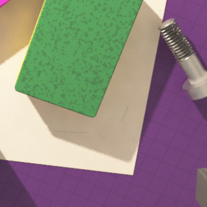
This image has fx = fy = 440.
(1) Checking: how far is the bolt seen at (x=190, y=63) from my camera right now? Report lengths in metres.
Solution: 0.371 metres
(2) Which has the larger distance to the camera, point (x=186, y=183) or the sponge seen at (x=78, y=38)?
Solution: Point (x=186, y=183)
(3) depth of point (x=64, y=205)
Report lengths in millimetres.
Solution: 415 millimetres
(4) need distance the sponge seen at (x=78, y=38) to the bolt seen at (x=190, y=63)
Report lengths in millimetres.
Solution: 96 millimetres
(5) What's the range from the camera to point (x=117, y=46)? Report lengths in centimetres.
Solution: 34.5 centimetres
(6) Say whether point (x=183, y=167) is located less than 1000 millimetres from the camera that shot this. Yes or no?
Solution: Yes
